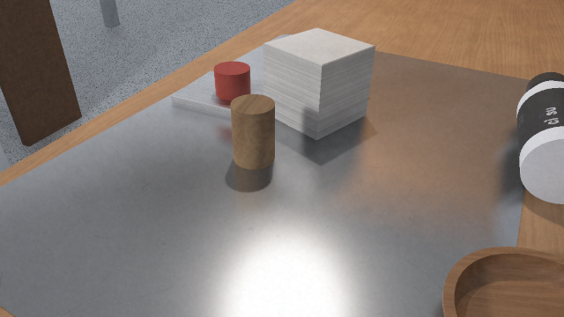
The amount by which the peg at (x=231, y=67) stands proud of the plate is 2.2 cm.
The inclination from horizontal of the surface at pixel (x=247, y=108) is 0 deg.
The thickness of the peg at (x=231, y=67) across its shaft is 2.9 cm.
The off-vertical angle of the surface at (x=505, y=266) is 39 deg.
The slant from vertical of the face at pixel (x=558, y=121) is 68 deg.
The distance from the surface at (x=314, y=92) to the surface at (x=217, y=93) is 9.3 cm.
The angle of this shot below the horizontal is 34 deg.
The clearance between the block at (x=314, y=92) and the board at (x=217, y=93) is 0.5 cm.
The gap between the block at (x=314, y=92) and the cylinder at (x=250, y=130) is 3.3 cm.
